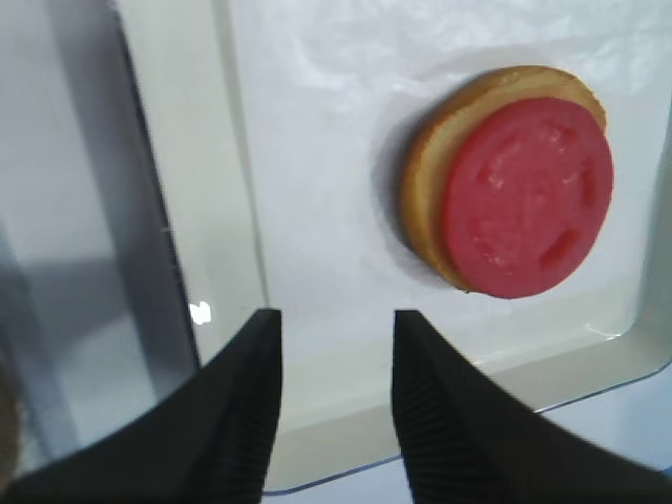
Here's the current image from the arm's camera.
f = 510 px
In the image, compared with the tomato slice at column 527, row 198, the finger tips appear lower.
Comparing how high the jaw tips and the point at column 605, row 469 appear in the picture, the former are higher.
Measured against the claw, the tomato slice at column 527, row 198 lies right.
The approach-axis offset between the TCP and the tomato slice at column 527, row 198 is 9.4 centimetres.
